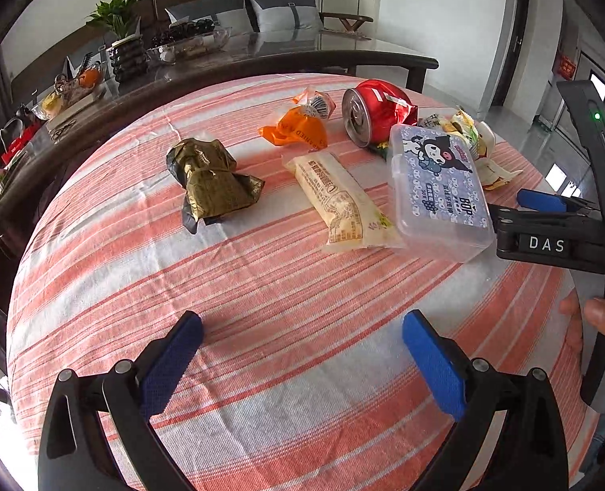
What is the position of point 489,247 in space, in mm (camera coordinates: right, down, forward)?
(134, 1, 139)

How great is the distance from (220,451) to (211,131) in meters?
0.262

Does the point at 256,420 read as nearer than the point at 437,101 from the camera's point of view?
Yes

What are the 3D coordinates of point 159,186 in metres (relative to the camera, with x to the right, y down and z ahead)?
(-0.118, -0.049, 0.173)

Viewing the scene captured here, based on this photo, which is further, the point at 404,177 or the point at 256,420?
the point at 404,177

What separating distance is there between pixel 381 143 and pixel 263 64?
0.323 metres

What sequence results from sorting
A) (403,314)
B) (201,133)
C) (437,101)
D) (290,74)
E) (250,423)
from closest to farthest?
(250,423), (403,314), (201,133), (437,101), (290,74)

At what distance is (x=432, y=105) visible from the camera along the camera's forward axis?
29.8 cm

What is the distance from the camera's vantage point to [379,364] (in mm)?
99

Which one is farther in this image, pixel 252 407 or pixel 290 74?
pixel 290 74

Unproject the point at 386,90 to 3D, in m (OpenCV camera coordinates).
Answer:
(0.067, -0.125, 0.160)

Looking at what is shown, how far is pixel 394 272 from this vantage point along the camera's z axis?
0.421ft

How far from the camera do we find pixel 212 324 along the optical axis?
4.32 inches

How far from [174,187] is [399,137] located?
16.9 cm

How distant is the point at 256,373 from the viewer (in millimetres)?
97

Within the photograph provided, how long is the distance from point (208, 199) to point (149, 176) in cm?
10.6

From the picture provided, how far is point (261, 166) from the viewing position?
183mm

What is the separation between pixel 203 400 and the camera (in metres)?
0.087

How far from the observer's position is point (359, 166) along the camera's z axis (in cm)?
18.5

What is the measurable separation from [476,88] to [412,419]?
2580 millimetres

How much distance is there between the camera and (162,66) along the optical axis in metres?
0.413

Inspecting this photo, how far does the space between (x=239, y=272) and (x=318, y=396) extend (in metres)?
0.075

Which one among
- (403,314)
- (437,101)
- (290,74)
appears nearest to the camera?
(403,314)
